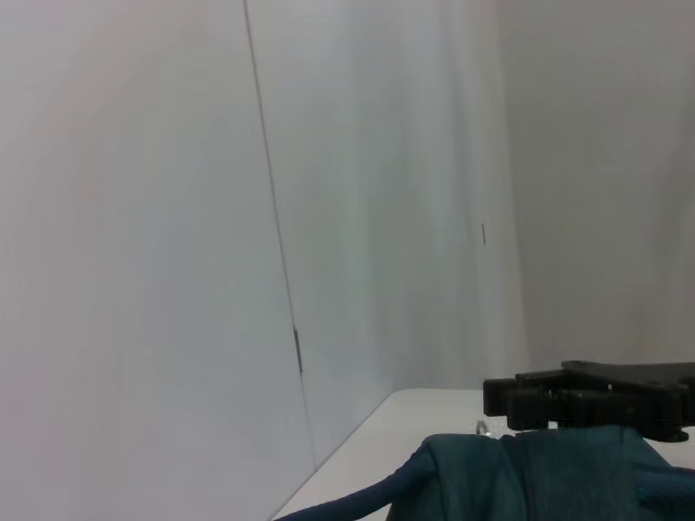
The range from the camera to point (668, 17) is 1.30 metres.
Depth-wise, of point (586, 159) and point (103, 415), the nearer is point (103, 415).
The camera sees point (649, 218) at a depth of 1.39 metres.
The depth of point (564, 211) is 1.47 metres.
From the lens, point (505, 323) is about 1.37 metres away.
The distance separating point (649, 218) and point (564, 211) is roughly 0.17 metres.
